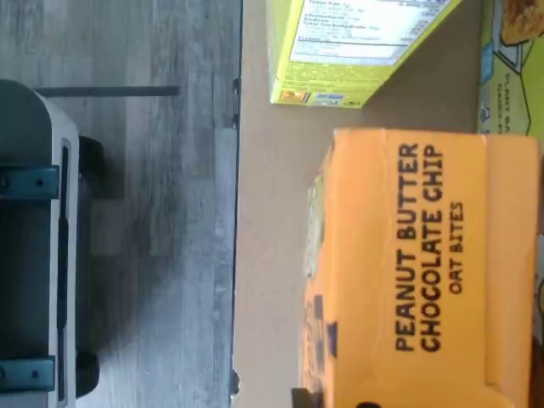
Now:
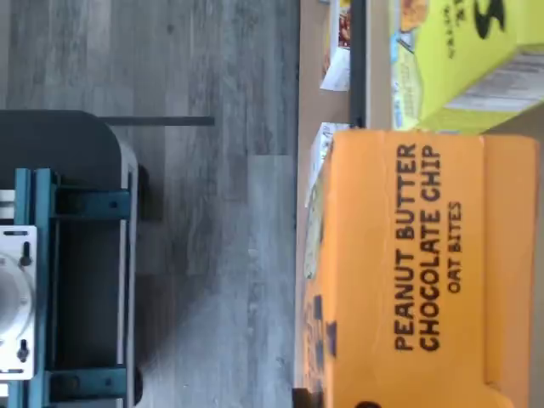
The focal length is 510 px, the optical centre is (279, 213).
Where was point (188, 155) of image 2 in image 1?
[150, 128]
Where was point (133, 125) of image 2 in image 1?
[91, 95]
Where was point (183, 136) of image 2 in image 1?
[145, 107]
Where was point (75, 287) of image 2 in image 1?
[3, 272]
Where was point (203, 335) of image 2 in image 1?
[167, 318]
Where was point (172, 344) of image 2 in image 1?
[134, 328]
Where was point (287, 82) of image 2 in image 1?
hidden
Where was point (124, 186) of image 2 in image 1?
[56, 162]
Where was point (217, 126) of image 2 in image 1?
[181, 96]
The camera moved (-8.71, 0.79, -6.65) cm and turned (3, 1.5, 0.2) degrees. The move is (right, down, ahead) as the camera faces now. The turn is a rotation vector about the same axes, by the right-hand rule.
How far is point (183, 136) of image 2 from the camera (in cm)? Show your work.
Match in image 1: (145, 107)
Lens distortion: small
Without the rotation = (145, 107) rotated by (-3, -1.5, -0.2) degrees = (132, 134)
Parallax in x = 132 - 183 = -51 px
Pixels from centre = 132 - 279 = -147 px
Depth = (focal length × move right - pixels from centre × move ahead) / parallax = (510 × (-8.71) - (-147) × (-6.65)) / (-51) = (-4442.1 - 977.55) / (-51) = -5419.65 / (-51) = 106.3 cm
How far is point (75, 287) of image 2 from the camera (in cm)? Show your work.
Match in image 1: (3, 272)
Lens distortion: small
Without the rotation = (3, 272) rotated by (-3, -1.5, -0.2) degrees = (-16, 301)
Parallax in x = -16 - 75 = -91 px
Pixels from centre = -16 - 279 = -295 px
Depth = (focal length × move right - pixels from centre × move ahead) / parallax = (510 × (-8.71) - (-295) × (-6.65)) / (-91) = (-4442.1 - 1961.75) / (-91) = -6403.85 / (-91) = 70.4 cm
